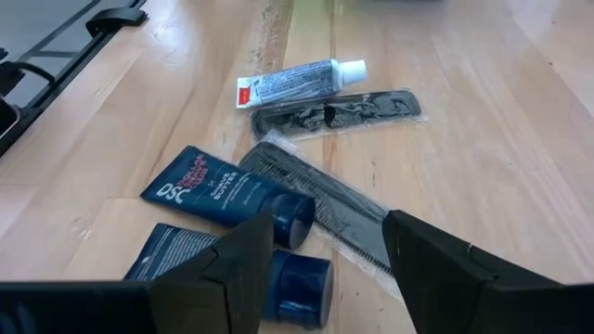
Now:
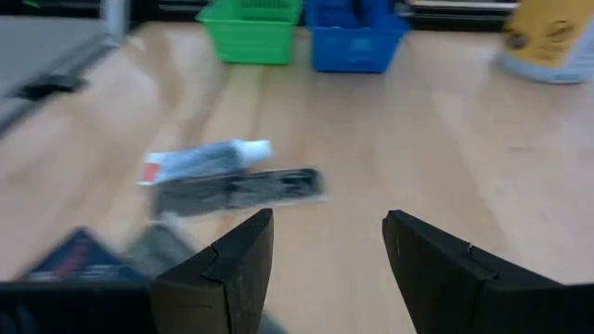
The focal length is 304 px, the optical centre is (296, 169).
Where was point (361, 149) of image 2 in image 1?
[448, 73]
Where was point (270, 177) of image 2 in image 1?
[363, 99]
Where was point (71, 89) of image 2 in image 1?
[134, 22]
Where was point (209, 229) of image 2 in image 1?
[316, 147]
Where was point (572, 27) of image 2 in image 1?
out of view
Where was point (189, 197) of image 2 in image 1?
[288, 118]
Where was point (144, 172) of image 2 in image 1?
[237, 95]
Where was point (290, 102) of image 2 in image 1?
[362, 29]
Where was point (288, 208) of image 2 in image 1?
[387, 127]
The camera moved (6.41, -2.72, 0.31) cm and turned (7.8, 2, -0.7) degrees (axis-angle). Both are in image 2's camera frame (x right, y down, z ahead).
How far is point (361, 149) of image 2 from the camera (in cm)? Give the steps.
Same point in image 1: (448, 73)
Lens distortion: small
Corrected for the turn = (448, 73) rotated by (-7.8, -2, 0.7) degrees = (431, 120)
Shift in x = 431 − 361 = 70 px
Pixels from centre = 431 − 296 = 135 px
Depth = (focal length × move right − pixels from centre × move ahead) / shift = (304 × 6.41 − 135 × 0.31) / 70 = (1948.64 − 41.85) / 70 = 1906.79 / 70 = 27.2 cm
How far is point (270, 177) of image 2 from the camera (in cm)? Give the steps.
Same point in image 1: (363, 99)
Lens distortion: small
Corrected for the turn = (363, 99) rotated by (-7.8, -2, 0.7) degrees = (351, 143)
Shift in x = 351 − 270 = 81 px
Pixels from centre = 351 − 296 = 55 px
Depth = (focal length × move right − pixels from centre × move ahead) / shift = (304 × 6.41 − 55 × 0.31) / 81 = (1948.64 − 17.05) / 81 = 1931.59 / 81 = 23.8 cm
